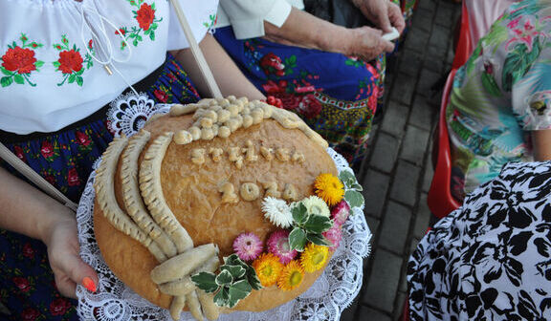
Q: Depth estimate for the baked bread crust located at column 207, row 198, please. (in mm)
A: The depth is 610 mm.
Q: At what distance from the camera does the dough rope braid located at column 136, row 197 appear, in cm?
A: Depth: 59.7 cm.
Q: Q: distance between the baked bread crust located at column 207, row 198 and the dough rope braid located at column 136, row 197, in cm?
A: About 9.0 cm, straight-line.
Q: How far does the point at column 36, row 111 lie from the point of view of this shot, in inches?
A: Roughly 25.9 in from the viewpoint.
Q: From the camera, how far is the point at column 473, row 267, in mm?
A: I'd estimate 693 mm.
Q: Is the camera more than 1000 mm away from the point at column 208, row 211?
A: nope
